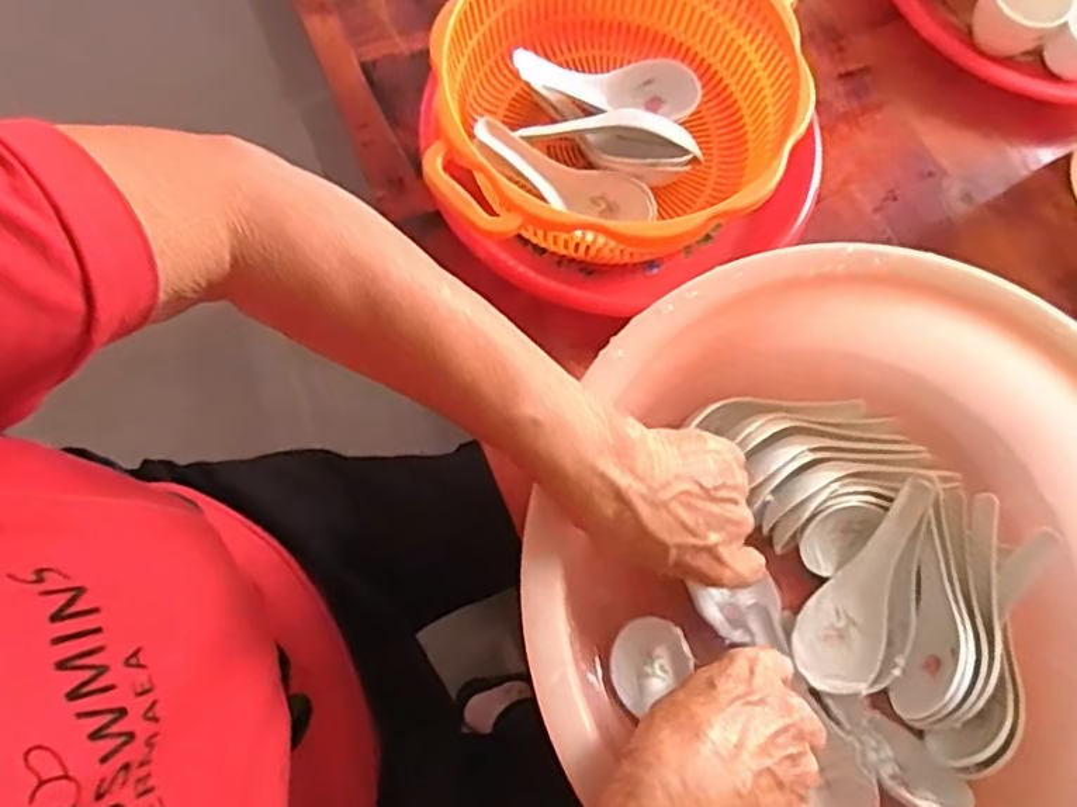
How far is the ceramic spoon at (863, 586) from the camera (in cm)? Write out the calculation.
Edges: (910, 478), (846, 695)
Actual size parallel to the image plane ≈ 12.2 cm
Apparent size = √((910 − 846)² + (695 − 478)²) = 226 px
Focal length ≈ 790 px
Depth = focal length × actual size / apparent size = 790 × 12.2 / 226 = 42.6 cm
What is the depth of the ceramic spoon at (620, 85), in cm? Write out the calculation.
Edges: (519, 76), (701, 89)
Actual size parallel to the image plane ≈ 11.7 cm
Apparent size = √((701 − 519)² + (89 − 76)²) = 182 px
Depth = focal length × actual size / apparent size = 790 × 11.7 / 182 = 50.8 cm
